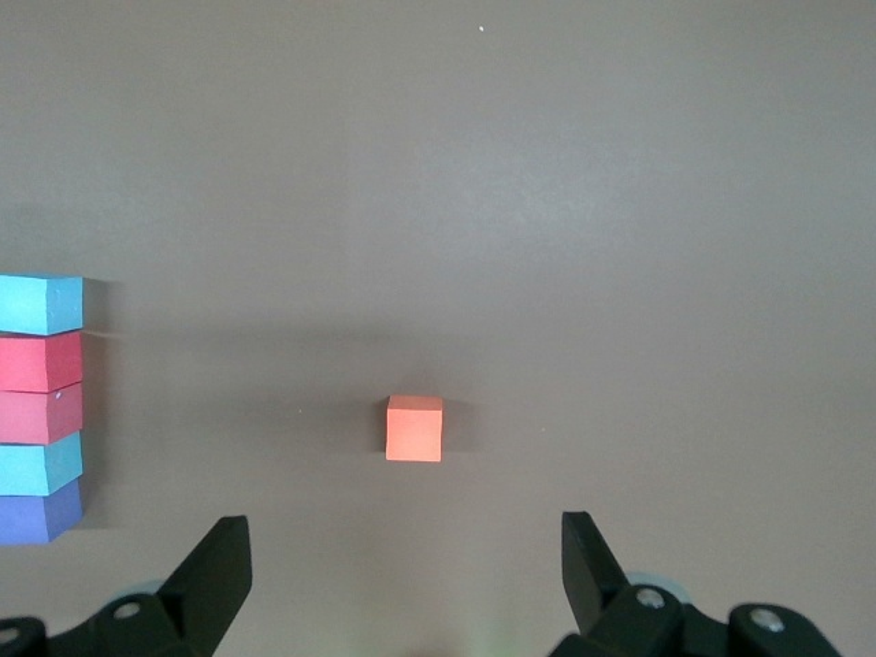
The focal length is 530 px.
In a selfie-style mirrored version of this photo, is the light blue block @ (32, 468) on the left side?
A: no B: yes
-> A: no
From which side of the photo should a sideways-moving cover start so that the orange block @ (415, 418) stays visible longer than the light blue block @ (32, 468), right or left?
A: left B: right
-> A: left
